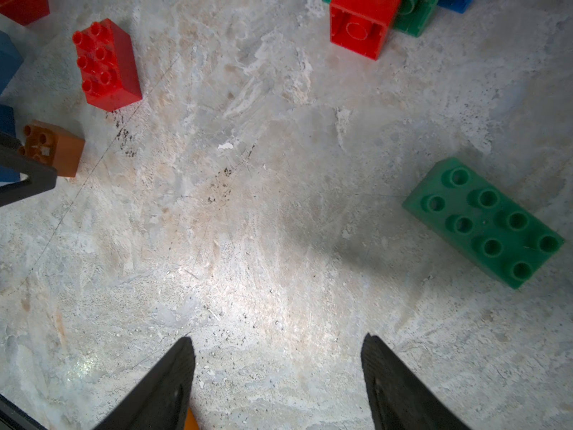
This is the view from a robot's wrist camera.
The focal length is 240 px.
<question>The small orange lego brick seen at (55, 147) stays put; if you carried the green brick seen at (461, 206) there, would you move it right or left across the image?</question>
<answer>Left</answer>
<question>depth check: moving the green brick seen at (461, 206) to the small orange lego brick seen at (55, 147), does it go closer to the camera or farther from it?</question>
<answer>Farther</answer>
